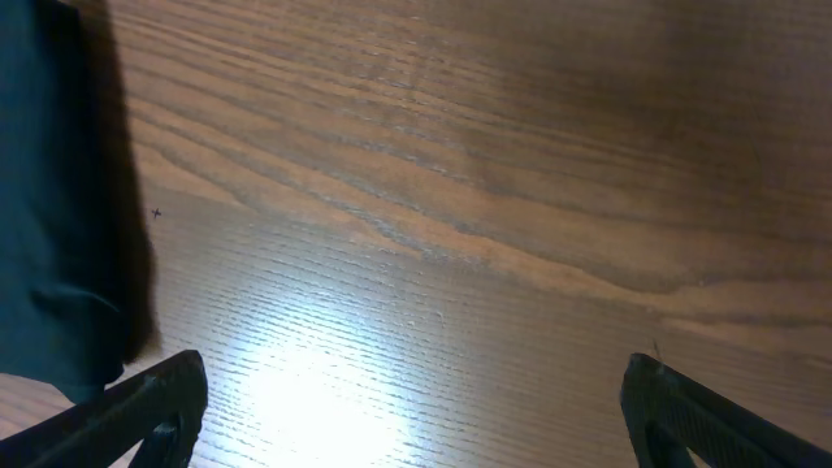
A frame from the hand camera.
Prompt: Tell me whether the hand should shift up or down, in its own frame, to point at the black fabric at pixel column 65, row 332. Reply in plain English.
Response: Shift down.

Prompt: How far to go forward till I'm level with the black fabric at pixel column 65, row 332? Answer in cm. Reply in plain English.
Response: About 12.5 cm, forward only.

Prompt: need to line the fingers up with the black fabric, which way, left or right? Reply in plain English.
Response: It's left for the black fabric.

